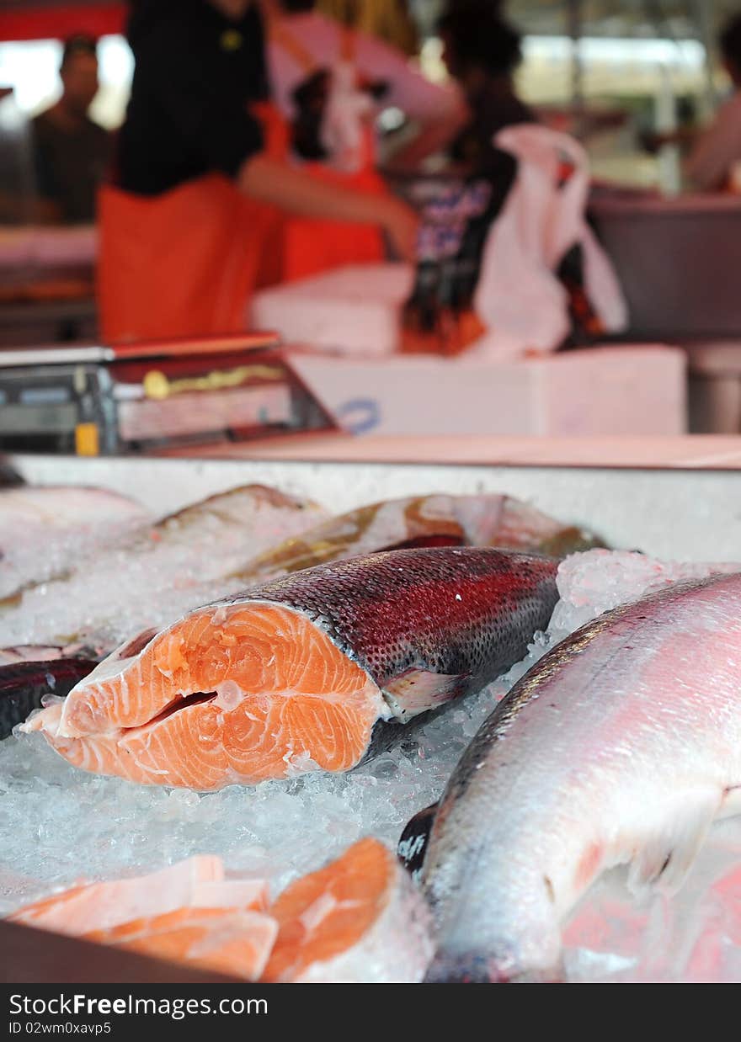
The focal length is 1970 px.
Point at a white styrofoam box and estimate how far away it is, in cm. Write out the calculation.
Position in the image: (507, 392)
Opposite edges: (303, 380), (685, 392)
Span in the image = sqrt((685 - 303)^2 + (392 - 380)^2) = 382 px
Physical span: about 75.2 cm
Distance from the camera = focal length * physical span / span in the image = 1970 * 75.2 / 382 = 387.8 cm
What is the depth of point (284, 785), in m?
2.12
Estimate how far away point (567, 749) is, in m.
2.01
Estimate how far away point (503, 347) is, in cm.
387.1
